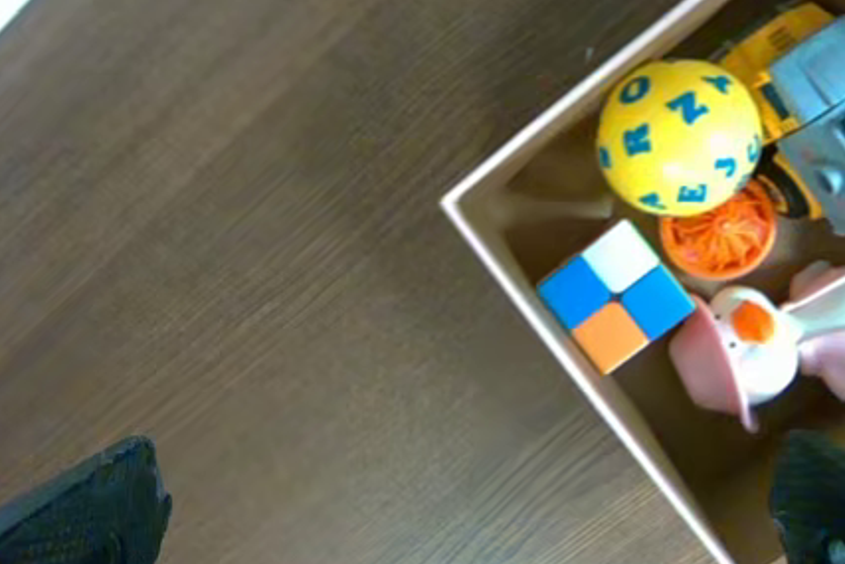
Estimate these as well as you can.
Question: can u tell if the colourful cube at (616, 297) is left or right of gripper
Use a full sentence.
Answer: To grasp the colourful cube at (616, 297), the jaws have to slide right.

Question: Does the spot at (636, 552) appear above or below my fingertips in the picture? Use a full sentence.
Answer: The spot at (636, 552) appears below the fingertips in the picture.

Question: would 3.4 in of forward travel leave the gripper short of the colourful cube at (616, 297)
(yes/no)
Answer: Yes

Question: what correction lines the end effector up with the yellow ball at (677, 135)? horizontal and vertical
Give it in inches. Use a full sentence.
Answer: To line the gripper up with the yellow ball at (677, 135), it should move 3.1 in right and 0.1 in up.

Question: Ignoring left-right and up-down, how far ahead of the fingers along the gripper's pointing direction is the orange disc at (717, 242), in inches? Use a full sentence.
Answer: The gripper's remaining advance to be level with the orange disc at (717, 242) is 7.7 in.

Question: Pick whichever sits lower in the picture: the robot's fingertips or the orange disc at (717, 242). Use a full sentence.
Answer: The robot's fingertips are lower in the picture.

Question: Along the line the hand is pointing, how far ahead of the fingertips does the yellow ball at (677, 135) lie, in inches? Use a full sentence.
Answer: Counting only the direction the gripper points, the yellow ball at (677, 135) is ahead of the jaw tips by 6.5 in.

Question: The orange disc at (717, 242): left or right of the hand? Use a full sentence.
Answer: For alignment with the orange disc at (717, 242), the direction of travel is right.

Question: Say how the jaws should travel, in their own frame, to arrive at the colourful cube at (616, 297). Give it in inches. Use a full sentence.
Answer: The fingertips will meet the colourful cube at (616, 297) after a gripper-frame move of 2.5 in right, 2.9 in down and 6.7 in forward.

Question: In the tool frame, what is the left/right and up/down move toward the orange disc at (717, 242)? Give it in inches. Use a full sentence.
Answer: To center the orange disc at (717, 242) on the tool axis, the gripper moves 4.4 in right and 2.3 in down.

